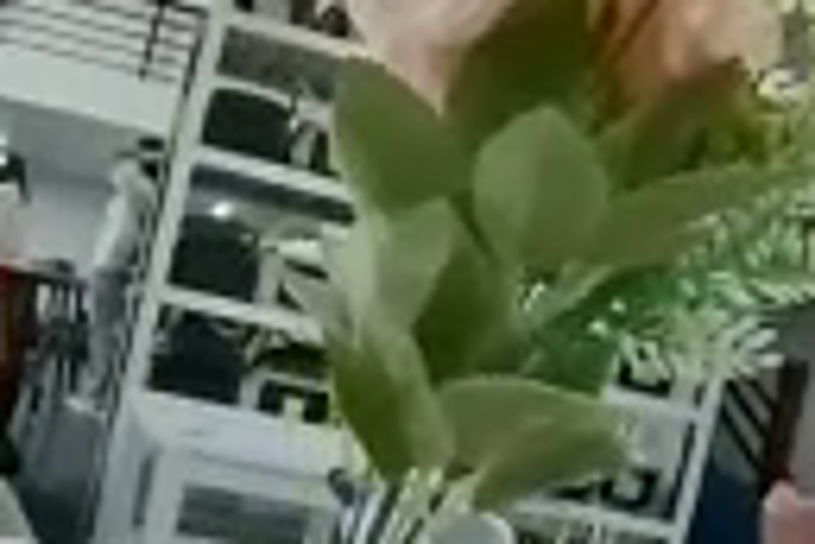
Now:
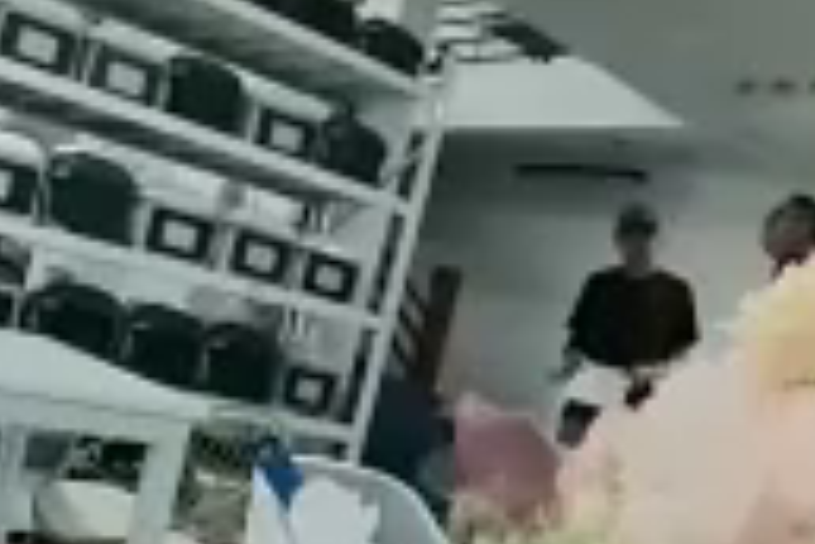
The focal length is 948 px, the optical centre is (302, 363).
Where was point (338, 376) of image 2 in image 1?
[660, 473]
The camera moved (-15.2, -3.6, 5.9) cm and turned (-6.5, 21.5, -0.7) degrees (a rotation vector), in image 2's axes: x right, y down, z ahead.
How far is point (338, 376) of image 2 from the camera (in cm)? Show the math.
Same point in image 1: (660, 473)
Lens distortion: too large to triangulate
Depth ~ 350.3 cm
